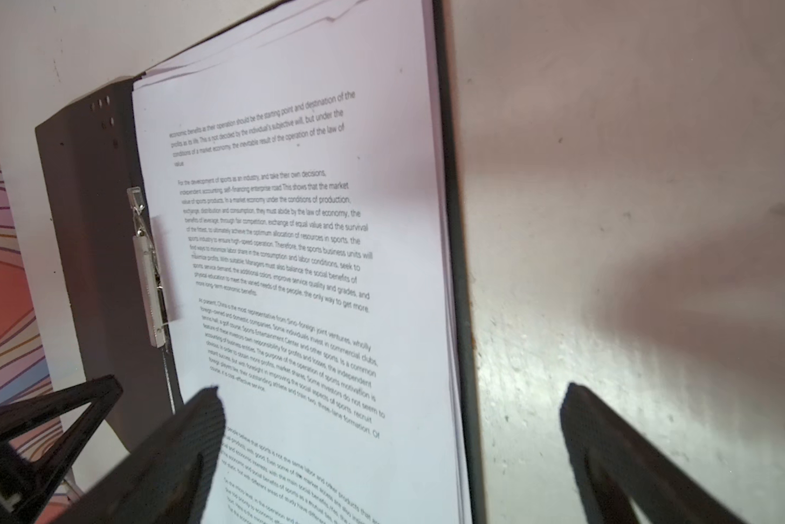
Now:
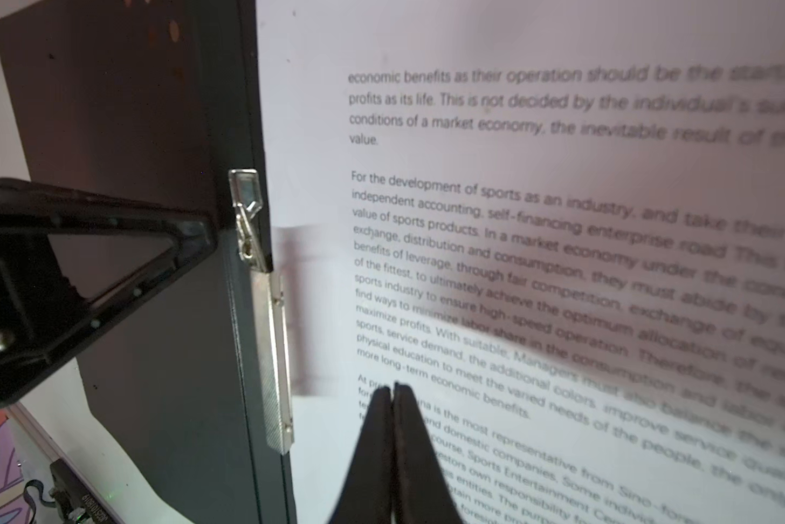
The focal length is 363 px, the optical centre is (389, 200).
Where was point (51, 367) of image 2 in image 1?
moved
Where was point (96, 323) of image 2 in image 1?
moved
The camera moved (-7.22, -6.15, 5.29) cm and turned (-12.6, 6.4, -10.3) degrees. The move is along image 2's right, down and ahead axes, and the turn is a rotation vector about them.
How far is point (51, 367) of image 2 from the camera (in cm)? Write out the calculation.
Match in image 1: it moved, so can't triangulate
Depth ≈ 12.7 cm
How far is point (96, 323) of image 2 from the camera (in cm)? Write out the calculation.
Match in image 1: it moved, so can't triangulate
Depth ≈ 13.7 cm
